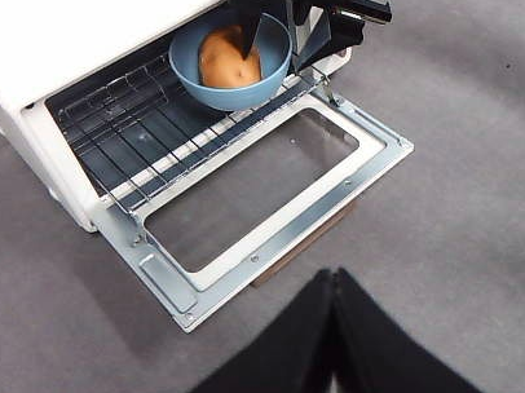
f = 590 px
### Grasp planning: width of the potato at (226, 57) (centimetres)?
6.0cm

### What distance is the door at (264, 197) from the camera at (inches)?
24.8in

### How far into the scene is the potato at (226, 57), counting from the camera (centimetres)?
58.7cm

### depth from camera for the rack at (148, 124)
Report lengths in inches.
25.7in

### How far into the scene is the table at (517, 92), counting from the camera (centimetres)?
71.4cm

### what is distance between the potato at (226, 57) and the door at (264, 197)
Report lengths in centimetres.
15.2cm

